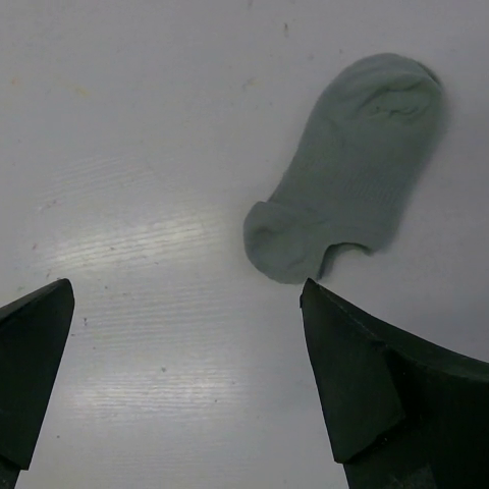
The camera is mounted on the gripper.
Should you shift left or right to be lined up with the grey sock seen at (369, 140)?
Hmm, right.
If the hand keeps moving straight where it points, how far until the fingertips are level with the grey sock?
Around 139 mm to go.
